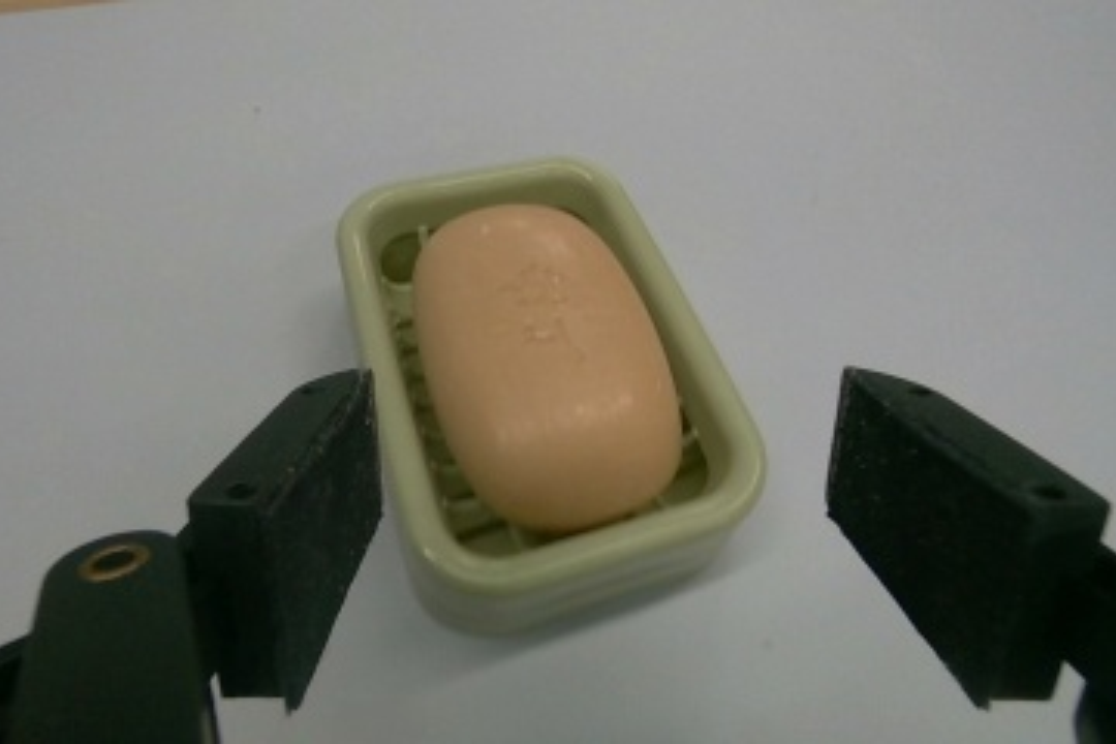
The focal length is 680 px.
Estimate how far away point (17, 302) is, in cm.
20.0
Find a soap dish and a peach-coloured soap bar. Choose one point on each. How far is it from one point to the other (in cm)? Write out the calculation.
Soap dish: at (503, 578), depth ≈ 13.5 cm
Peach-coloured soap bar: at (540, 345), depth ≈ 14.7 cm
Offset across the image ≈ 4.8 cm
Depth offset = 14.7 - 13.5 = 1.2 cm
Straight-line distance = √(offset across the image² + depth offset²) = √(4.8² + 1.2²) = 4.9 cm
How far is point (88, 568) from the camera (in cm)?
6.4
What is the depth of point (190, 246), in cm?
21.6
